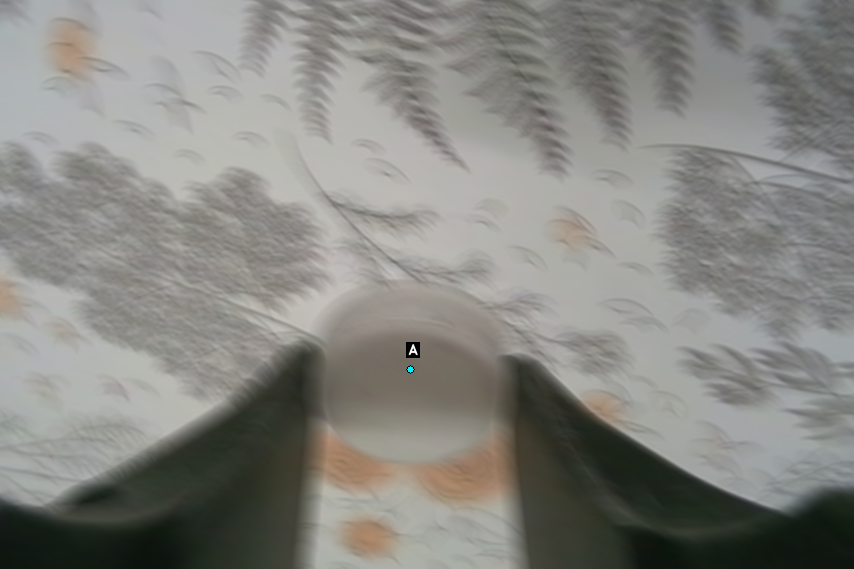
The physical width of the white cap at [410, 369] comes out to 37 mm.
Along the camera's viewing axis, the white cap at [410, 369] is 135 mm out.
